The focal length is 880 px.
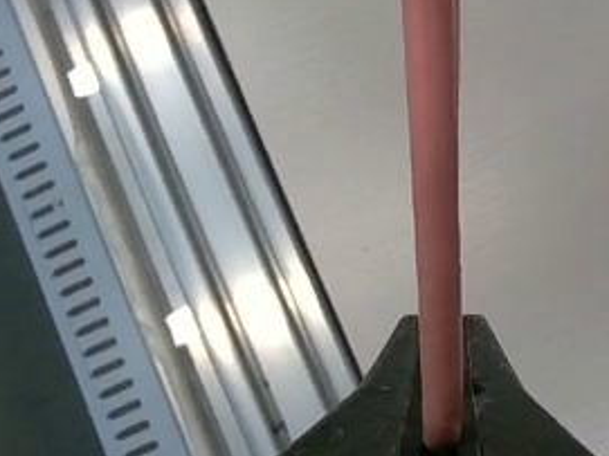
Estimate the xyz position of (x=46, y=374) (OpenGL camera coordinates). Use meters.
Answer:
(-0.127, -0.073, -0.474)

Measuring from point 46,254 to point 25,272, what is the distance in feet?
0.048

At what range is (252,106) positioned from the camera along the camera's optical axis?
460 mm

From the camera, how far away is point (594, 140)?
0.414 m

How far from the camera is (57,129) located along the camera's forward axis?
0.482 meters

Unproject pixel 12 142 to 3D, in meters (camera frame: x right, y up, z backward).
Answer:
(-0.148, 0.045, -0.488)

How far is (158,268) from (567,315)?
205 millimetres

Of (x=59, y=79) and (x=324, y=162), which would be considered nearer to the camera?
(x=324, y=162)

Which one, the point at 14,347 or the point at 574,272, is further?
the point at 14,347

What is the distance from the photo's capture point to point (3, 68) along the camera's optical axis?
0.493 m

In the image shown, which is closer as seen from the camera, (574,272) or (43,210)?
(574,272)

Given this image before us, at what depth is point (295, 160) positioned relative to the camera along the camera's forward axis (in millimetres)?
451

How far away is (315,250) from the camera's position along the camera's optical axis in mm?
444

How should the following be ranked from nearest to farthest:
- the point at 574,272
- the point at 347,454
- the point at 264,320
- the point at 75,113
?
1. the point at 347,454
2. the point at 574,272
3. the point at 264,320
4. the point at 75,113

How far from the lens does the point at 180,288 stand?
0.458m

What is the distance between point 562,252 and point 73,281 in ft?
0.808

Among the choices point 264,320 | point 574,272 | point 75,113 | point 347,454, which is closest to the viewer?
point 347,454

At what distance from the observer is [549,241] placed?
41.6 cm

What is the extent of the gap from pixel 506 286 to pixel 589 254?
43 mm

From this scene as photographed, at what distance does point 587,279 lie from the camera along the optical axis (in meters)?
0.409

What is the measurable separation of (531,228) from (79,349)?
0.233 meters

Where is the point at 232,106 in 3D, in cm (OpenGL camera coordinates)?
(-3.5, 6.2, -46.0)

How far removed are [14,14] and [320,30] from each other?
164 millimetres
